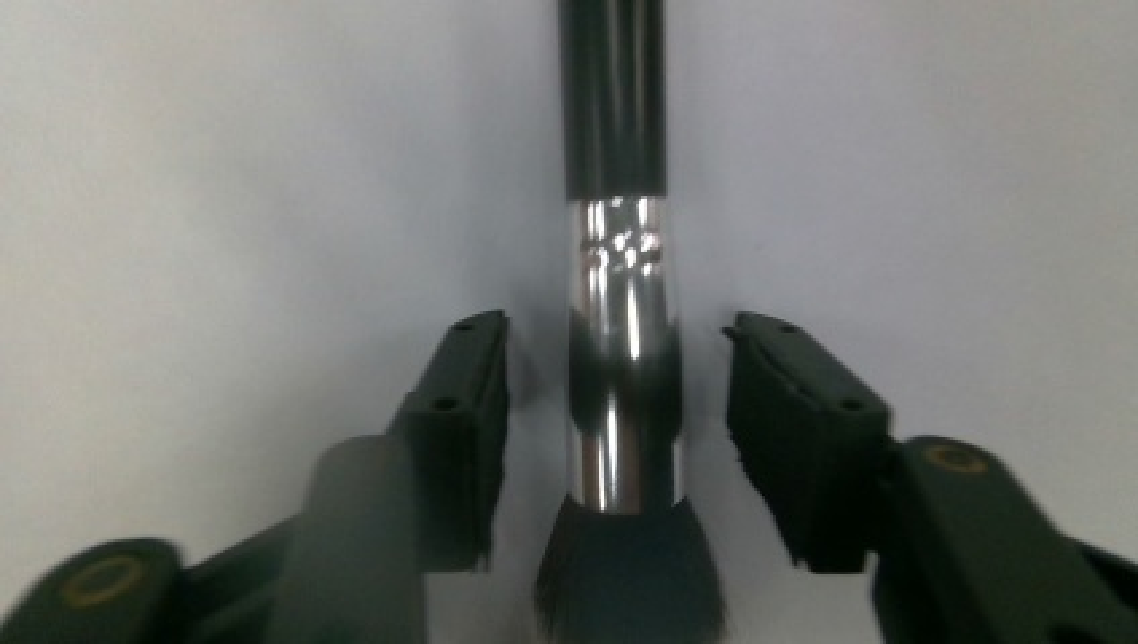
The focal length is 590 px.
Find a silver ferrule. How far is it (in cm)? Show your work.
Pixel: (626, 387)
Opposite edges: (570, 356), (677, 354)
Size in the image = √((677 − 570)² + (356 − 354)²) = 107 px
Real size ≈ 1.7 cm
Distance from the camera = focal length × real size ÷ size in the image = 590 × 1.7 ÷ 107 = 9.4 cm
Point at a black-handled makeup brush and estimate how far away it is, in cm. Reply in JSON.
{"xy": [626, 578], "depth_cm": 8.1}
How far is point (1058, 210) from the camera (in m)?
0.102
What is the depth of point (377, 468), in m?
0.061
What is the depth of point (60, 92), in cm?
10.2
